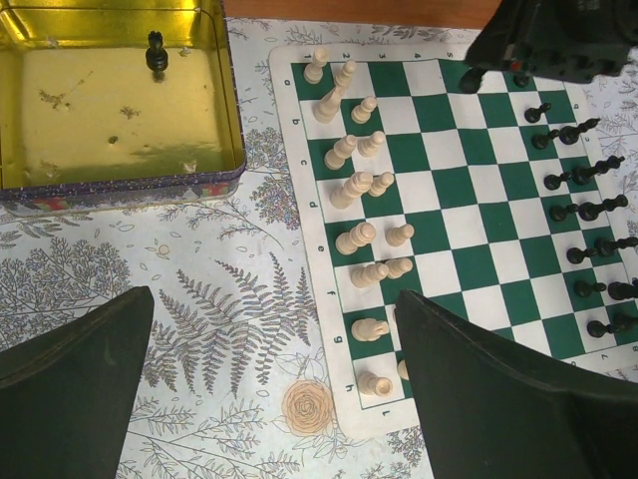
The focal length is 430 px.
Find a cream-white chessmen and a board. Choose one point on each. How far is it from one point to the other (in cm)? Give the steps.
Cream-white chessmen: at (313, 72), depth: about 36.9 cm
Board: at (486, 246), depth: about 38.2 cm
Offset across the image: about 21.7 cm
Depth offset = 38.2 - 36.9 = 1.3 cm
Distance = sqrt(offset across the image^2 + depth offset^2) = sqrt(21.7^2 + 1.3^2) = 21.7 cm
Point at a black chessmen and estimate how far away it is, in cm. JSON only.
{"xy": [607, 246], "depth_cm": 40.6}
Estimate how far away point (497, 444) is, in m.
0.081
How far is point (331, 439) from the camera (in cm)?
31.9
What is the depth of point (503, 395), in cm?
7.9
